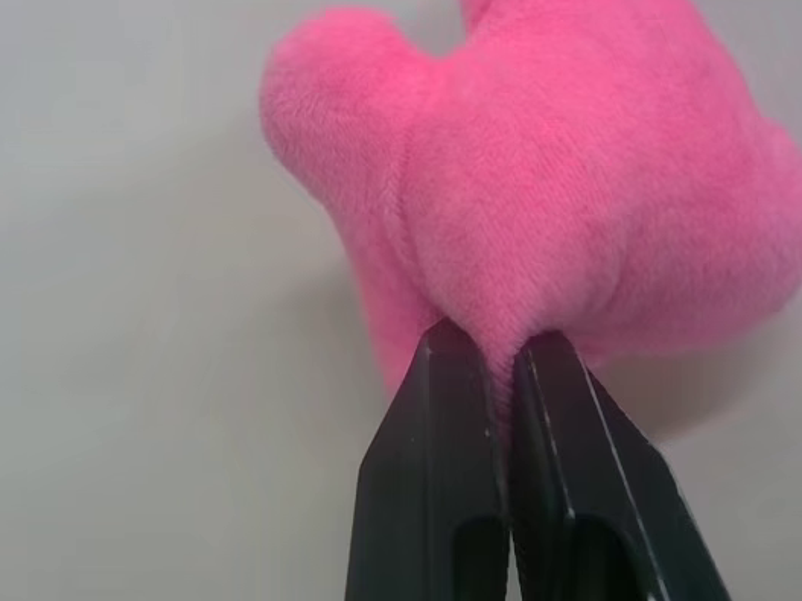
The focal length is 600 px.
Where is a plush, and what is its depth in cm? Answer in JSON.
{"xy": [577, 174], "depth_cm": 8.2}
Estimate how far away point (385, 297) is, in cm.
10.6
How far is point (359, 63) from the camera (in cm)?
10.1
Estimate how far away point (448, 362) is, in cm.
7.1
